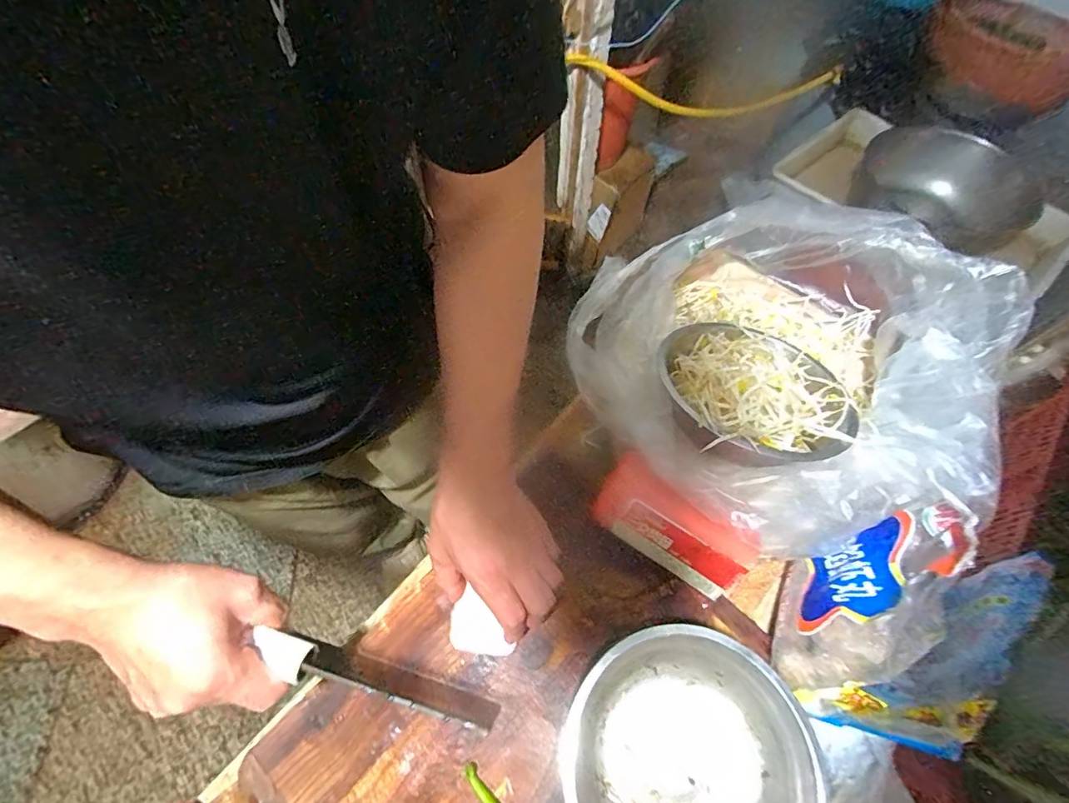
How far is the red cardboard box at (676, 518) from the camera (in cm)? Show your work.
Opposite edges: (605, 480), (743, 576)
Real size ≈ 15.6 cm
Apparent size = sqrt((743 - 605)^2 + (576 - 480)^2) = 168 px
Focal length ≈ 490 px
Distance from the camera = focal length * real size / apparent size = 490 * 15.6 / 168 = 45.5 cm
